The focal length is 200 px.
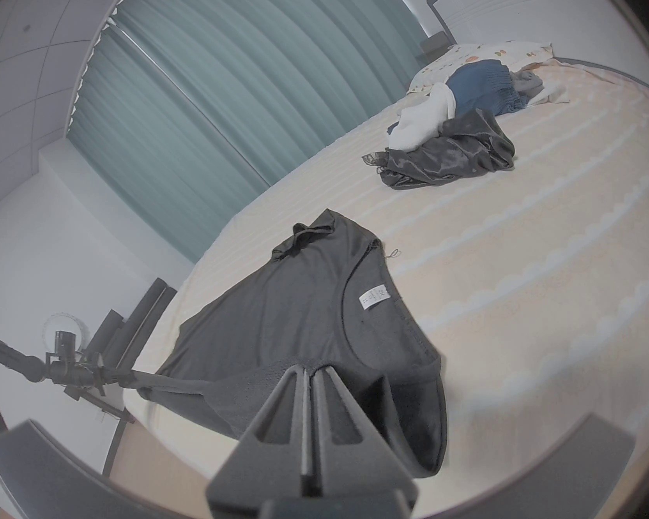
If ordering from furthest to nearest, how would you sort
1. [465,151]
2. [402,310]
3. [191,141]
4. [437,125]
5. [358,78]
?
[191,141]
[358,78]
[437,125]
[465,151]
[402,310]

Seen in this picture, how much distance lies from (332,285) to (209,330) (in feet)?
1.06

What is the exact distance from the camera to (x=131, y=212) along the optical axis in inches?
69.05

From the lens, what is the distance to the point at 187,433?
0.707 ft

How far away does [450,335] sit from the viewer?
0.498 ft

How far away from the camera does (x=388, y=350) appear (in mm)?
172

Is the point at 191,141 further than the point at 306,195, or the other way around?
the point at 191,141

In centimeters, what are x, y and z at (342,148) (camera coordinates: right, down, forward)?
(9.0, -50.5, 86.0)

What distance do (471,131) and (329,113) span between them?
1415mm

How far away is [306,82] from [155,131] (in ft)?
4.64

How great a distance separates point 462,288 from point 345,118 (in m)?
1.58

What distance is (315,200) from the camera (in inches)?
22.31

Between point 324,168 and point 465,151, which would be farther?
point 324,168

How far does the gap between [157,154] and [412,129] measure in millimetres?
2188

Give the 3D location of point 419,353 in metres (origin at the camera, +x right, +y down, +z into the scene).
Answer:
(0.081, 0.078, 0.154)

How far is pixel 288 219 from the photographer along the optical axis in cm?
59.7

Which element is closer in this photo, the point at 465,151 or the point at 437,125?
the point at 465,151

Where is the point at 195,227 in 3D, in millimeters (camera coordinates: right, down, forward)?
(-1446, -363, 1986)

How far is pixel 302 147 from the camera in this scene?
1.48 metres

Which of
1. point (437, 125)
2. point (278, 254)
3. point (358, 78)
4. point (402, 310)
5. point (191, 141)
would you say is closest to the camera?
point (402, 310)

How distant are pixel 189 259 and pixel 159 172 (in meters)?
1.20

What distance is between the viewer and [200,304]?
0.57 m

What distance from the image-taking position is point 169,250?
82.84 inches
